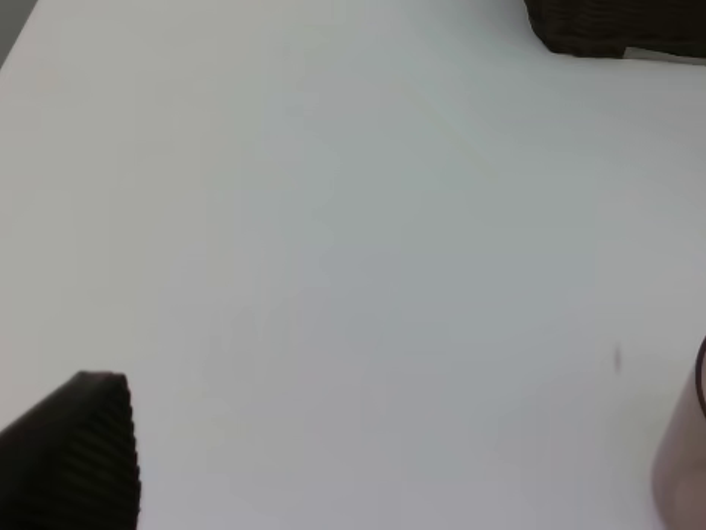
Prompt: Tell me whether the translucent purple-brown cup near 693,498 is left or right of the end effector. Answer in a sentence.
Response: Aligning the TCP with the translucent purple-brown cup near 693,498 requires a shift to the right.

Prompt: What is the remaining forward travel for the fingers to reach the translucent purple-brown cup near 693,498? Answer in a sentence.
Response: Only counting the approach direction, the translucent purple-brown cup near 693,498 is forward of the fingertip plane by 0.151 m.

